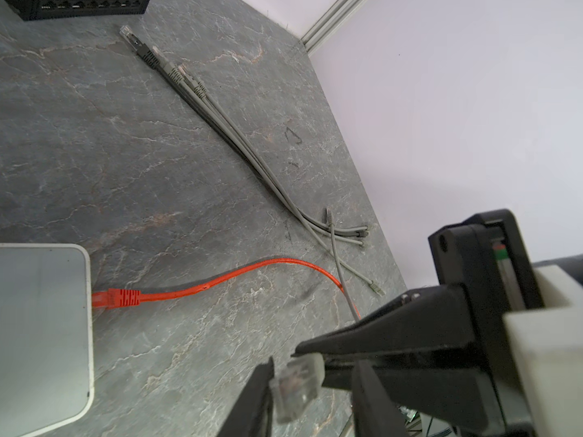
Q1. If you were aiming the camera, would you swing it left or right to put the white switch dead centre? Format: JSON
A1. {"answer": "left"}

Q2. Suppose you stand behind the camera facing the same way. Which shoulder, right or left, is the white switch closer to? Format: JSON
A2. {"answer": "left"}

